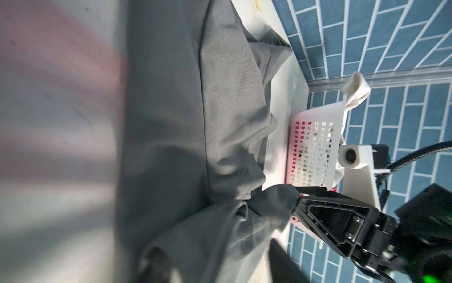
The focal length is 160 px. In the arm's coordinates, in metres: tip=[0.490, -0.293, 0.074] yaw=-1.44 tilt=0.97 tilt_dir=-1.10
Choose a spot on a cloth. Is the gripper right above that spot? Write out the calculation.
Cloth: at (209, 184)
Where the gripper would land: (160, 214)
Gap right in the picture ≈ 0.041 m
Gap up in the picture ≈ 0.014 m
Picture right, in the arm's axes = (cos(yaw), sin(yaw)) = (cos(-1.44), sin(-1.44)) = (0.130, -0.991)
Picture up, in the arm's axes = (-sin(yaw), cos(yaw)) = (0.991, 0.130)
Move = gap right × picture right + gap up × picture up = 0.041 × (0.130, -0.991) + 0.014 × (0.991, 0.130) = (0.019, -0.039) m
Goal = tip + move = (0.490, -0.293) + (0.019, -0.039) = (0.509, -0.332) m
Distance to move = √(0.019² + (-0.039)²) = 0.043 m
Lined up (within 0.02 m)? 0.043 ≥ 0.02, so no
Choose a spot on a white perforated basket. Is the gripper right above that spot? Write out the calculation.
White perforated basket: at (316, 125)
Where the gripper would land: (160, 214)
Gap right in the picture ≈ 0.347 m
Gap up in the picture ≈ 0.060 m
Picture right, in the arm's axes = (cos(yaw), sin(yaw)) = (cos(-1.44), sin(-1.44)) = (0.130, -0.991)
Picture up, in the arm's axes = (-sin(yaw), cos(yaw)) = (0.991, 0.130)
Move = gap right × picture right + gap up × picture up = 0.347 × (0.130, -0.991) + 0.060 × (0.991, 0.130) = (0.105, -0.336) m
Goal = tip + move = (0.490, -0.293) + (0.105, -0.336) = (0.595, -0.629) m
Distance to move = √(0.105² + (-0.336)²) = 0.352 m
Lined up (within 0.02 m)? 0.352 ≥ 0.02, so no
